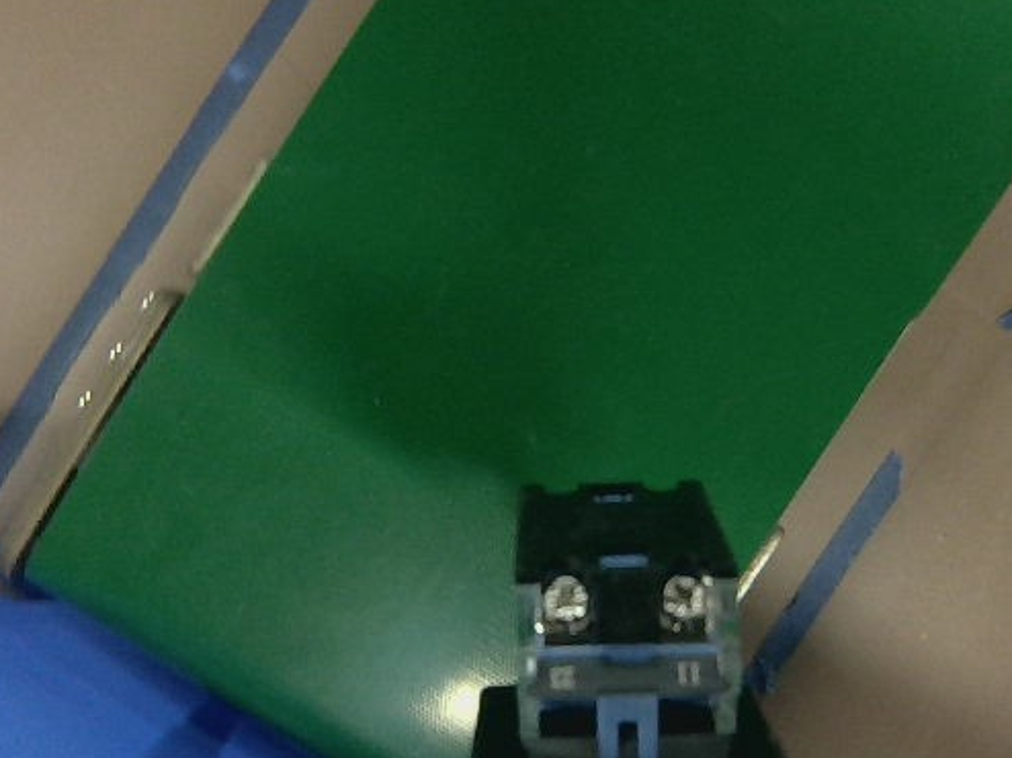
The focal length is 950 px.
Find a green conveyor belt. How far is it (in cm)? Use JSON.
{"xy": [629, 181], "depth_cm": 21.9}
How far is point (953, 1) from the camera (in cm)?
21.5
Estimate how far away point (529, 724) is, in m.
0.13
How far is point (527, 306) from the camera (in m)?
0.22
